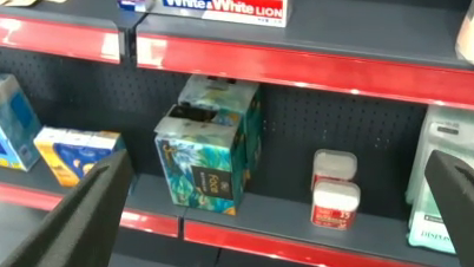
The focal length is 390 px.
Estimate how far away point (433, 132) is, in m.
0.70
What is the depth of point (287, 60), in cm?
43.4
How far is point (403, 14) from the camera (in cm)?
48.2
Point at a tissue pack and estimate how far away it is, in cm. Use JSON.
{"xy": [198, 132], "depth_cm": 62.3}
